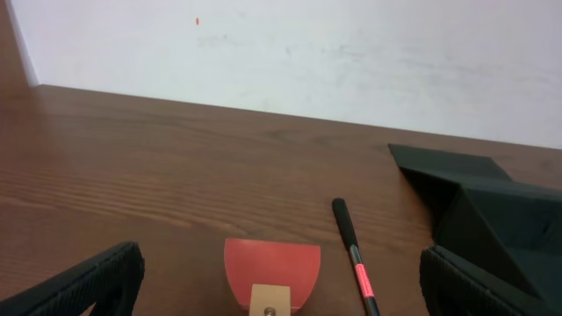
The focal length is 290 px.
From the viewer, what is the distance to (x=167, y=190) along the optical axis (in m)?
0.374

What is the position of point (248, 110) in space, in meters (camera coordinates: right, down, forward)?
(-0.076, -0.105, 0.620)

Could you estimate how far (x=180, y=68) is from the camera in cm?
58.9

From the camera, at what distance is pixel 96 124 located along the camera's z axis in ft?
1.657

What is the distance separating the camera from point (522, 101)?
1.838 feet

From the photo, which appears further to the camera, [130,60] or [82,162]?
[130,60]

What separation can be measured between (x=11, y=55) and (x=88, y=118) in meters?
0.246

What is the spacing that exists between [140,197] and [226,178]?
0.366 ft

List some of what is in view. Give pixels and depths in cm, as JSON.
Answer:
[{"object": "container", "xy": [492, 211], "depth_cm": 30.9}, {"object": "scraper", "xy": [270, 272], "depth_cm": 26.6}]

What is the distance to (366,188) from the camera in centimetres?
42.0

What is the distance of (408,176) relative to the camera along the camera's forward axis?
459mm

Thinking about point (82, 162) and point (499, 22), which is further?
point (499, 22)

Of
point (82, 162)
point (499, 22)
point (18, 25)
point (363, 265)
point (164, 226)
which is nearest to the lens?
point (363, 265)

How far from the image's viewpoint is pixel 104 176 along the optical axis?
38.2cm

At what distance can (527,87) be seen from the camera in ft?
1.791

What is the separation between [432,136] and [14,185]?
27.42 inches

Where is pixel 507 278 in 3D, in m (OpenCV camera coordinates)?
(0.177, 0.095, 0.224)

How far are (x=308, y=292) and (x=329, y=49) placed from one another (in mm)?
443
